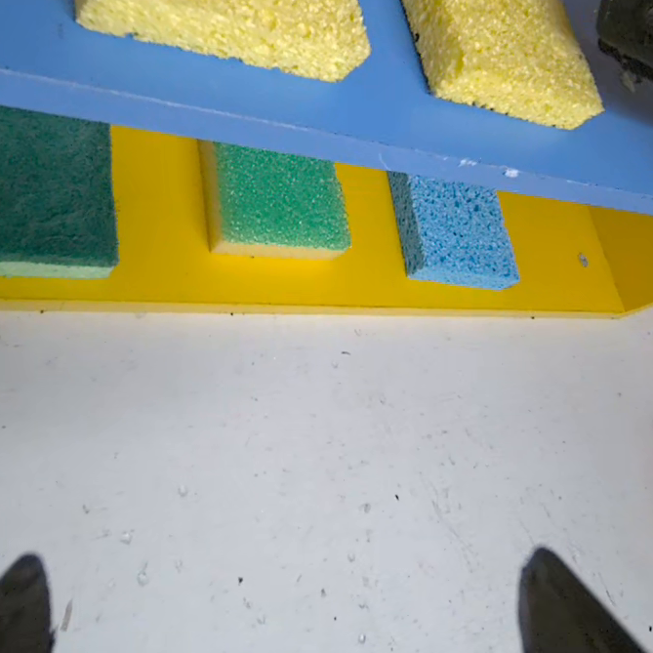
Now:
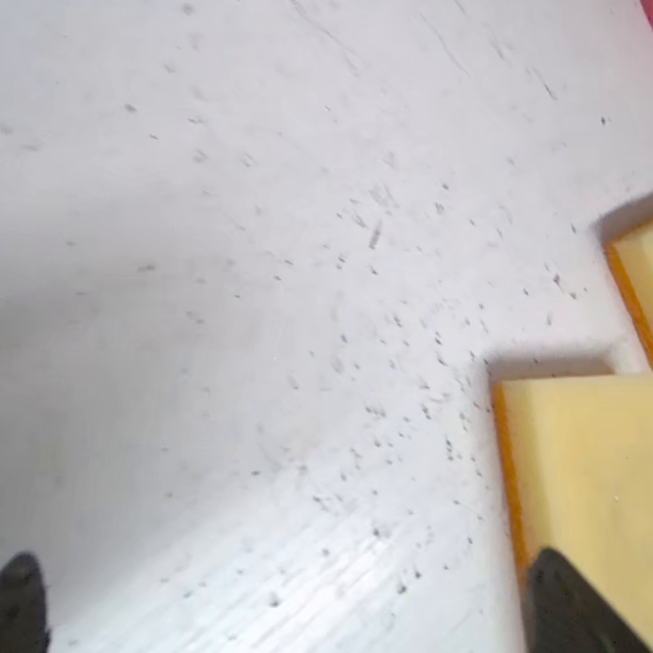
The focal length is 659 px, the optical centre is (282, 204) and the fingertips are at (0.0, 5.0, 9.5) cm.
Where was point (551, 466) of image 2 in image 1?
out of view
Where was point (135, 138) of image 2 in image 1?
[323, 618]
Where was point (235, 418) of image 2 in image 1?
out of view
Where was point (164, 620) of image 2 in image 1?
out of view
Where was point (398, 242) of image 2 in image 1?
out of view
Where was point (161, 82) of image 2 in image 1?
[344, 570]
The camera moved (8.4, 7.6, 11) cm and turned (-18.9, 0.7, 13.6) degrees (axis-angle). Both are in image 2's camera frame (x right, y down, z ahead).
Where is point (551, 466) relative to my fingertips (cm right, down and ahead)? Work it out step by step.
Same point in image 1: out of view, so can't triangulate
Depth by eye ≈ 21.3 cm
Right of the camera ≈ 8.7 cm
Down from the camera ≈ 7.9 cm
Offset = (right, down, depth) - fingertips = (8.7, 7.9, 21.3) - (0.0, 5.0, 9.5) = (8.7, 2.9, 11.8) cm
Between the fingers? no
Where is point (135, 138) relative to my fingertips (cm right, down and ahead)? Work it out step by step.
Same point in image 1: (323, 618)
Lens distortion: small
Without the rotation = (323, 618) rotated by (18.9, -0.7, -13.6) degrees = (370, 344)
Shift in x = 370 - 135 = 235 px
Pixels from centre = 370 - 282 = 88 px
Depth = (focal length · move right - pixels from centre · move ahead) / shift = (659 · 8.4 - 88 · 11) / 235 = (5535.6 - 968) / 235 = 4567.6 / 235 = 19.4 cm
Right of the camera = (x - centre x) · depth / focal length = (135 - 282) · 19.4 / 659 = -4.3 cm
Down from the camera = (y - centre y) · depth / focal length = (138 - 204) · 19.4 / 659 = -1.9 cm
Offset = (right, down, depth) - fingertips = (-4.3, -1.9, 19.4) - (0.0, 5.0, 9.5) = (-4.3, -6.9, 9.9) cm
Between the fingers? no
